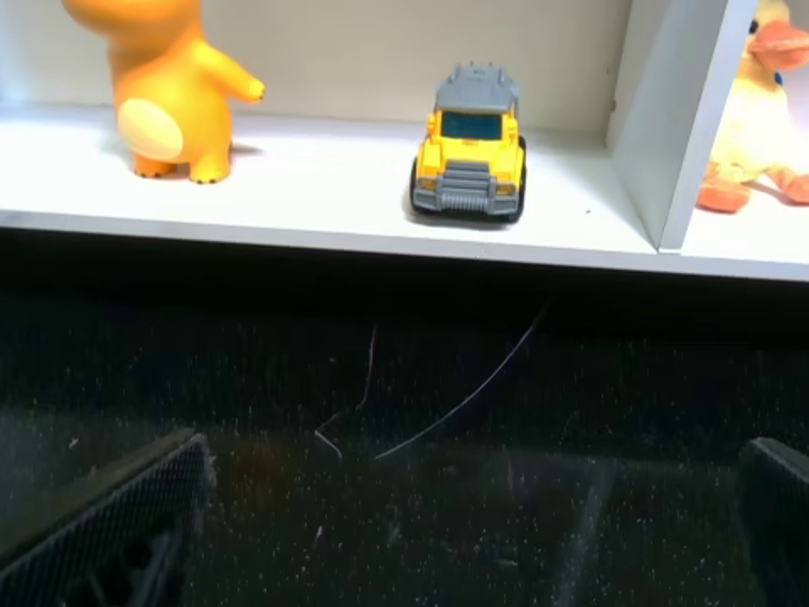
Prompt: Looking at the yellow toy truck, how wide is it? Round it.
Response: My estimate is 0.05 metres.

Prompt: Give the depth of the yellow toy truck relative to the camera. Round it.
Response: That's 0.28 metres.

